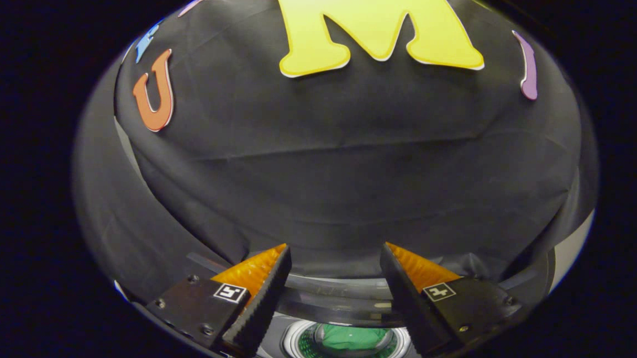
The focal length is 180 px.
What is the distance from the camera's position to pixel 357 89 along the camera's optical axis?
268 mm

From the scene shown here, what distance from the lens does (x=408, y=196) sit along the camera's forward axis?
411 millimetres

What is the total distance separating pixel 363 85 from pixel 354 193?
290 mm

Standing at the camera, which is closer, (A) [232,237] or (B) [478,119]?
(B) [478,119]

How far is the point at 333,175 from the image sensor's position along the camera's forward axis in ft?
1.354

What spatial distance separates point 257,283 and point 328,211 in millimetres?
429

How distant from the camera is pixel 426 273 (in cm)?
8.5

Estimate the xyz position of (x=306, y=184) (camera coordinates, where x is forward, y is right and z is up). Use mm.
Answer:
(449, -30, -17)

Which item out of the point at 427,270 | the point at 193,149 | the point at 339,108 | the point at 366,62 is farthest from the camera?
the point at 193,149

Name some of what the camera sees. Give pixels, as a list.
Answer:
- green clothes [354,337]
- washing machine [310,309]

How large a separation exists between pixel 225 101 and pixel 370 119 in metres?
0.322

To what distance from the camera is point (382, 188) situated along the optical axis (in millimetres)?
410

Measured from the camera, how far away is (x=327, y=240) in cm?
61.8

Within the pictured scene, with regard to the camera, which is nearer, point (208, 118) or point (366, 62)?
point (366, 62)

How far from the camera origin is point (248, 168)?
449 mm

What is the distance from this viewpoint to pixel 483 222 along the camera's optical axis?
42.7 centimetres

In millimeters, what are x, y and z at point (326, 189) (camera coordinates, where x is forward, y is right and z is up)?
(449, 19, -31)

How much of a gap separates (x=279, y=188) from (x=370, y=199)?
0.245 meters
